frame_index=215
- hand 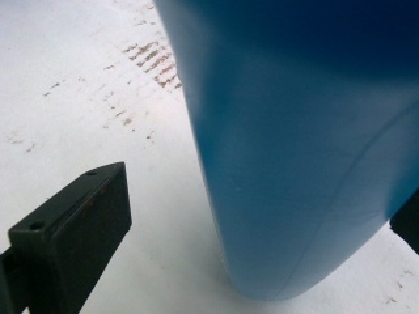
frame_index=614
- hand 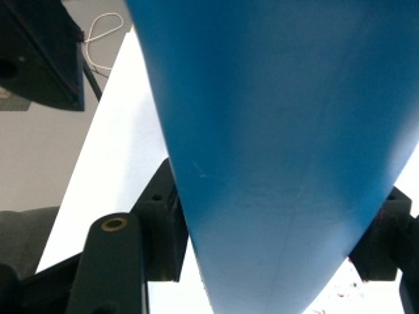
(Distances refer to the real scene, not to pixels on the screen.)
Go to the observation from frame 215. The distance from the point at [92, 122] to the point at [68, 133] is 2 cm.
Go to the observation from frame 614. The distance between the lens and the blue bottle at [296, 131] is 5 cm.
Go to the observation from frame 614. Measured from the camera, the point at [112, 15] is 168 cm away.
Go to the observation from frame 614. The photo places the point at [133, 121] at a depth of 37 cm.
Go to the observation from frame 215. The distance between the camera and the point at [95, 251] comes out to 8 cm.
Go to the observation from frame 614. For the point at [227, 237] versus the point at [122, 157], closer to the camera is the point at [227, 237].
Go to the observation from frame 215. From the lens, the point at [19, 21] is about 29 cm away.
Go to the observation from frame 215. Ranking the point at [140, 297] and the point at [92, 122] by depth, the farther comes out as the point at [92, 122].
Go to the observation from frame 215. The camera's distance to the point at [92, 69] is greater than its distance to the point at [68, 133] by 3 cm.
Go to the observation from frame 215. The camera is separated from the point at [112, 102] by 23 cm.
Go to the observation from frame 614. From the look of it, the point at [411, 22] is 3 cm from the camera.
